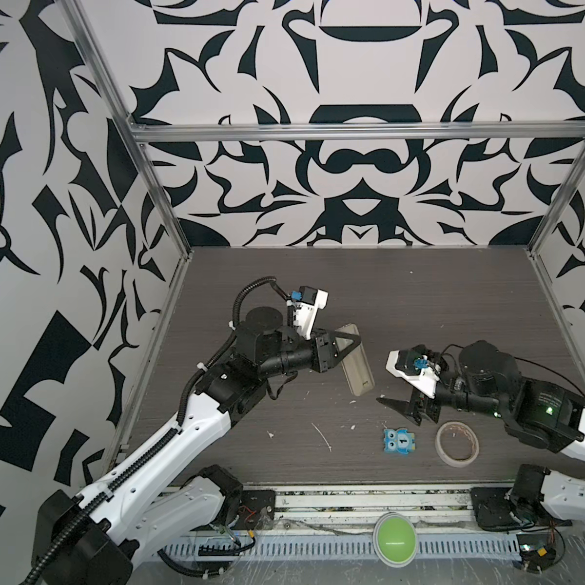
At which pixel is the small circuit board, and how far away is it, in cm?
(537, 551), 71.6 cm
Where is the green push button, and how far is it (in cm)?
(395, 534), 70.8 cm
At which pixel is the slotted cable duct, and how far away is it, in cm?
(469, 544), 72.0 cm
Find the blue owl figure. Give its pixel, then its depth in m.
(402, 440), 0.828 m
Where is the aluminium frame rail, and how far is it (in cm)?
(125, 130), 92.3 cm
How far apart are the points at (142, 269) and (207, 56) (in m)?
0.57
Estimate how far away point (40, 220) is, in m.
0.69
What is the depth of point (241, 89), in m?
0.88
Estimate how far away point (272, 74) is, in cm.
85.8
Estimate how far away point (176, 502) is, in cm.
56.2
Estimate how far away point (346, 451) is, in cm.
83.4
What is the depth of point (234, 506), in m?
0.67
